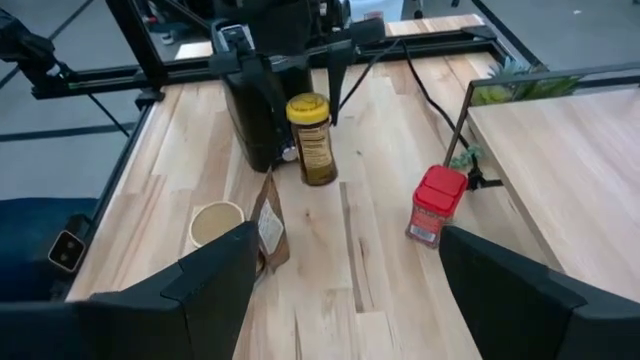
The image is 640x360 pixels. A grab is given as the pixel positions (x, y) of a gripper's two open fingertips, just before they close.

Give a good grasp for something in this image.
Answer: [[409, 191], [464, 215]]

